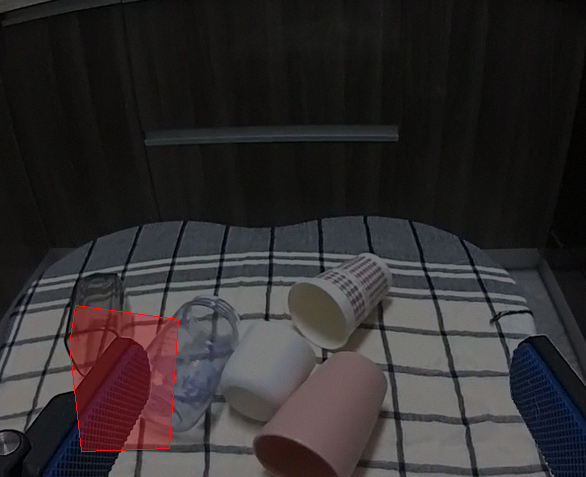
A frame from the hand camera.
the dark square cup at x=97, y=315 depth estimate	43.1 centimeters
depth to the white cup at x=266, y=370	37.6 centimeters
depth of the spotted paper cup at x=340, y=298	43.3 centimeters
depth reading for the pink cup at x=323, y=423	31.8 centimeters
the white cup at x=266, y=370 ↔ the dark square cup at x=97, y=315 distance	17.7 centimeters
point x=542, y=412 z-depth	9.2 centimeters
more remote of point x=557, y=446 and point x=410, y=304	point x=410, y=304
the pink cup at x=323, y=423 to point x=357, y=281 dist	17.1 centimeters
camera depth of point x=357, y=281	45.9 centimeters
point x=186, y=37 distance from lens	94.7 centimeters
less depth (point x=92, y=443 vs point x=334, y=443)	point x=92, y=443
